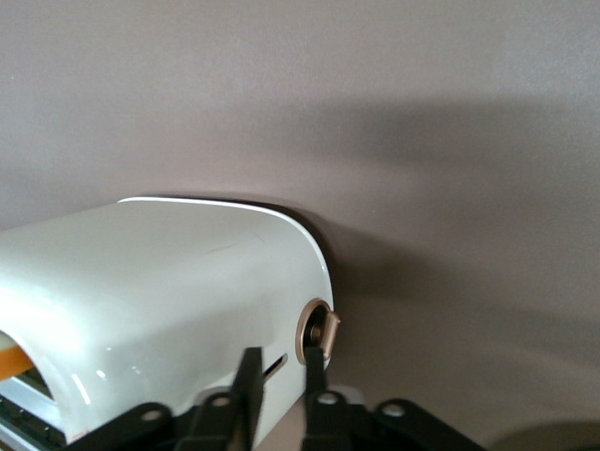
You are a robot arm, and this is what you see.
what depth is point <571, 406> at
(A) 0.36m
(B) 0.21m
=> (B)
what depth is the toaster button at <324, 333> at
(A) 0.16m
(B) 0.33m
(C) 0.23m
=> (C)
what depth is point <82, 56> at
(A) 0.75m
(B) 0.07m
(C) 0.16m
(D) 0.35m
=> (D)
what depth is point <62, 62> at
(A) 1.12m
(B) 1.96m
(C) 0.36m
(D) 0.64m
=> (C)
